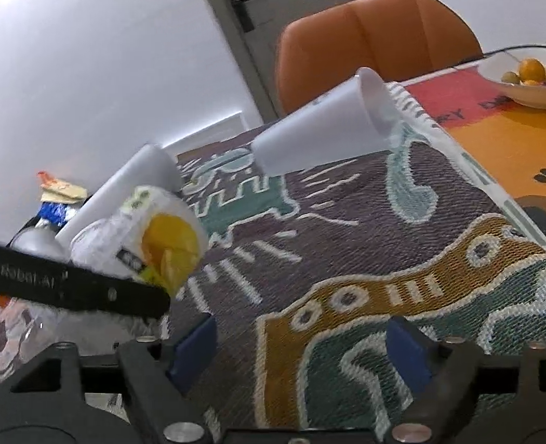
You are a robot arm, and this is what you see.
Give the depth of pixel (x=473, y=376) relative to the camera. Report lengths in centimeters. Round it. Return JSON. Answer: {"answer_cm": 7}
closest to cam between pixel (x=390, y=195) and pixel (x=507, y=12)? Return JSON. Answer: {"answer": "pixel (x=390, y=195)"}
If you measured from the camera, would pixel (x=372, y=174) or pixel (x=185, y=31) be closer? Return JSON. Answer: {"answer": "pixel (x=372, y=174)"}
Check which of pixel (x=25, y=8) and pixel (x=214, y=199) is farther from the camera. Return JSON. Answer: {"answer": "pixel (x=25, y=8)"}
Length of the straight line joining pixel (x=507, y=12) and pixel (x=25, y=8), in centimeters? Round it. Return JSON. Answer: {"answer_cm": 213}
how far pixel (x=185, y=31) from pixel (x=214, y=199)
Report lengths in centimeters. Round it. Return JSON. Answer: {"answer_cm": 148}
